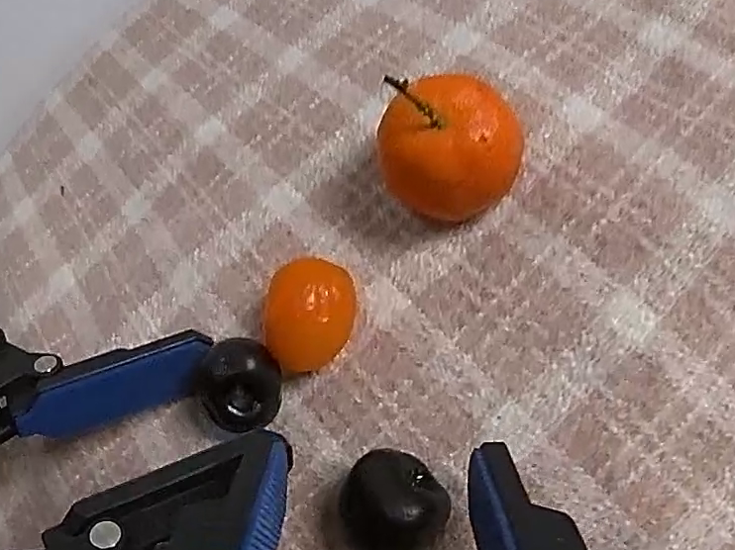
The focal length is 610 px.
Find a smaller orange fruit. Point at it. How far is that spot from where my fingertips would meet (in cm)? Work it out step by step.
Where the fingertips would meet: pixel (374, 470), depth ≈ 12.9 cm
Smaller orange fruit: pixel (308, 315), depth ≈ 14.6 cm
Ahead = object depth - fingertip depth = 14.6 - 12.9 = 1.7 cm
Right of the fingertips ≈ -1.6 cm
Down from the fingertips ≈ -3.4 cm
Total distance = sqrt(ahead^2 + right^2 + down^2) = sqrt(1.7^2 + (-1.6)^2 + (-3.4)^2) = 4.1 cm
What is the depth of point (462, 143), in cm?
13.6
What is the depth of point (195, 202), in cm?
19.4
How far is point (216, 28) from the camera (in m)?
0.223
